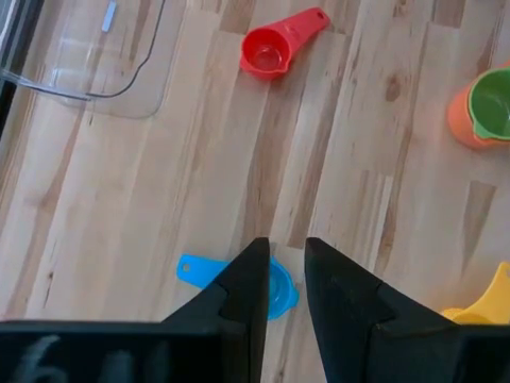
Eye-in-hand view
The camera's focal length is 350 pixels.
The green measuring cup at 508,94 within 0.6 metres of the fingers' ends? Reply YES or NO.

YES.

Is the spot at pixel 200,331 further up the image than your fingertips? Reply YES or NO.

NO.

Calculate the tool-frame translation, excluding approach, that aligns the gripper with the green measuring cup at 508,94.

0.280 metres right / 0.030 metres up.

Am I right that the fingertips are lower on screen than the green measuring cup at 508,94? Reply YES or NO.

YES.

